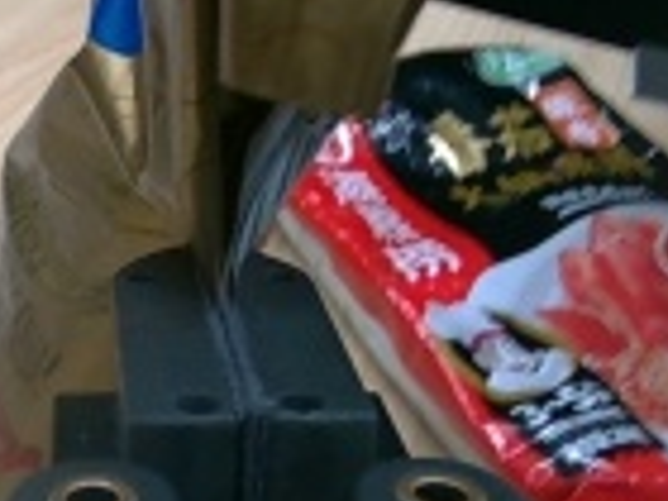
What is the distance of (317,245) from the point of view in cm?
31.5

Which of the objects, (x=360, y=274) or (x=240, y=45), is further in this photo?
(x=360, y=274)

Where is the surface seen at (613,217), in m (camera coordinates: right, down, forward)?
(0.082, -0.009, 0.338)

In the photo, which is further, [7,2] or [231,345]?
[7,2]

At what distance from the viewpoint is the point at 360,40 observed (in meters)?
0.087

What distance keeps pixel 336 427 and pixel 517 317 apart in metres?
0.217

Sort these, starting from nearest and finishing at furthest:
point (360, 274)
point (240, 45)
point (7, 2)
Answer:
point (240, 45)
point (360, 274)
point (7, 2)

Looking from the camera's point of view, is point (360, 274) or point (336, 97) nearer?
point (336, 97)

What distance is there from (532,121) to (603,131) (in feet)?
0.080

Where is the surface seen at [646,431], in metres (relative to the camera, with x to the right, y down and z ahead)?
(0.072, 0.044, 0.259)

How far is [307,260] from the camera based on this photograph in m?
0.325

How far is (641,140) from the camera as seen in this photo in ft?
1.255

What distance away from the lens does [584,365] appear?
28.0cm

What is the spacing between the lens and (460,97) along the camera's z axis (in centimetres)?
38.1

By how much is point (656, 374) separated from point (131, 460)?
0.745 feet

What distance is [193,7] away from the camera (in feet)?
0.306

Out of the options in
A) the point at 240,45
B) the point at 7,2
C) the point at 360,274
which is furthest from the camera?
the point at 7,2

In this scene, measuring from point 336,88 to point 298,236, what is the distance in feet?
0.772

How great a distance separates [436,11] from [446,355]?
0.272m

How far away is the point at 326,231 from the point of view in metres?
0.312

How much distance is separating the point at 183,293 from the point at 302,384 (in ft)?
0.072

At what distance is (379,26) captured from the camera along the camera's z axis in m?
0.086

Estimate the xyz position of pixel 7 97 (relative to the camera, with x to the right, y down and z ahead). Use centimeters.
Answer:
(-12.5, -5.9, 38.9)
